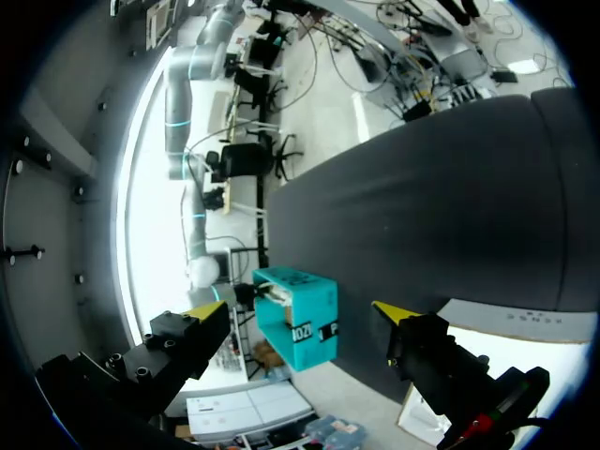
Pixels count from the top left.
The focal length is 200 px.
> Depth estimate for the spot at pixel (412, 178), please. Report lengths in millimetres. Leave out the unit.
358
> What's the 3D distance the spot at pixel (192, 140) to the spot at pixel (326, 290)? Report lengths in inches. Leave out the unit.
137.5
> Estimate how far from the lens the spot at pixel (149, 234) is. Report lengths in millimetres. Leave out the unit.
2498
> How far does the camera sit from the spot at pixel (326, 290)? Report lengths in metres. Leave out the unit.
0.568
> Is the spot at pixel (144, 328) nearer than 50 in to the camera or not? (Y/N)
N
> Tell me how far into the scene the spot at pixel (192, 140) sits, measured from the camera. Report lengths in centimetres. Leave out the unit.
283.5
